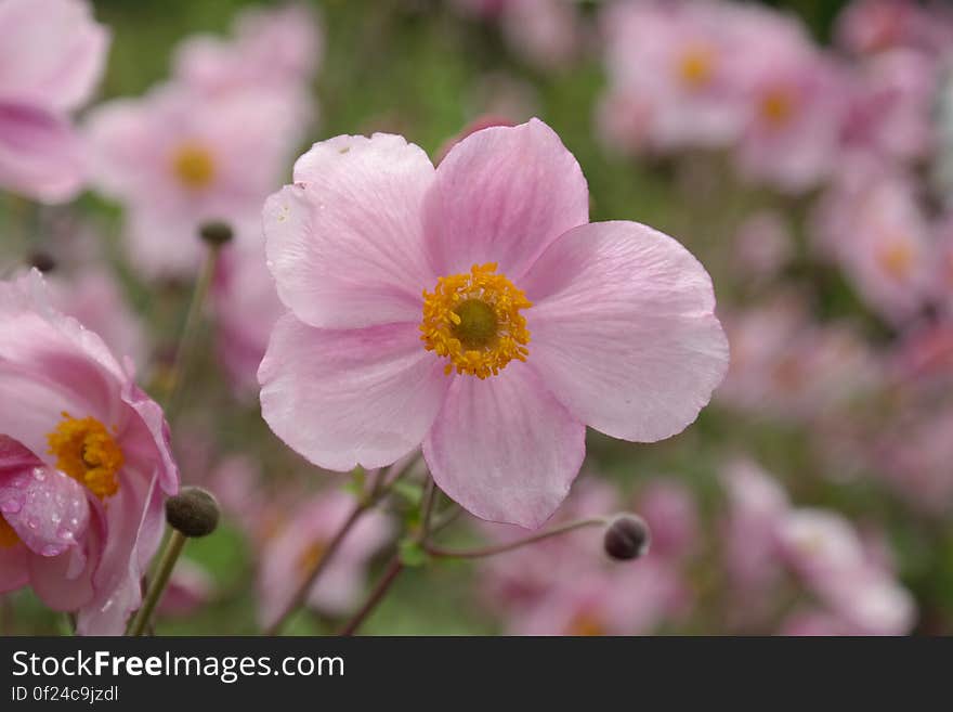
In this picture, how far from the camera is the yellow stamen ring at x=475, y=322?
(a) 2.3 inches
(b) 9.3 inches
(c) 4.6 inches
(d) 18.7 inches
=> (b)
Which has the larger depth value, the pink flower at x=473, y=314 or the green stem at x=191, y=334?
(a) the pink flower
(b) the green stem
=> (b)
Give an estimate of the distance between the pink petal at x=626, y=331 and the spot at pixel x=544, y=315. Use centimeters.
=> 1.4 centimeters
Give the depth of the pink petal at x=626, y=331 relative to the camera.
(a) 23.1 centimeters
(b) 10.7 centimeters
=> (a)
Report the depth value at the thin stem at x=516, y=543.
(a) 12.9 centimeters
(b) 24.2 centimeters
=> (b)
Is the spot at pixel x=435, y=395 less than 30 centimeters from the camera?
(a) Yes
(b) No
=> (a)
